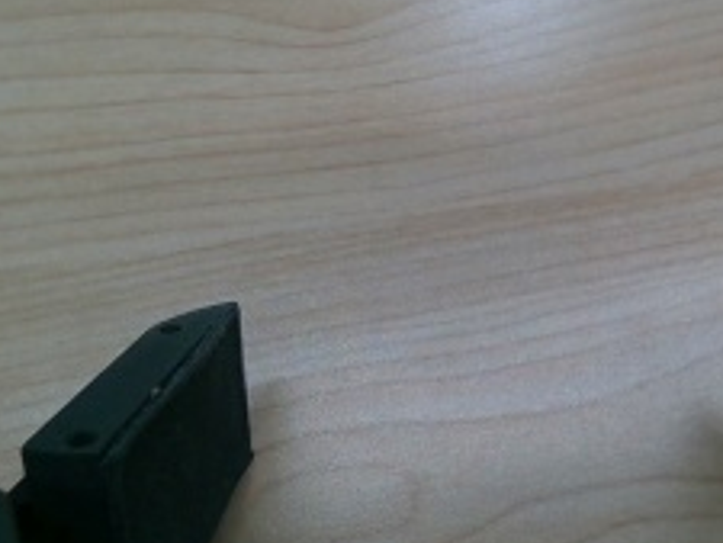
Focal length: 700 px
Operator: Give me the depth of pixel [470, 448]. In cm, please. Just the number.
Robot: 10.1
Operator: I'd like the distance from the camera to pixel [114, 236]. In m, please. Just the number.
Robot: 0.124
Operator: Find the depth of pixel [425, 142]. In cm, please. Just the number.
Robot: 13.0
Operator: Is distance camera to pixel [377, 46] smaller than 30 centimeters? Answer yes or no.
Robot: Yes
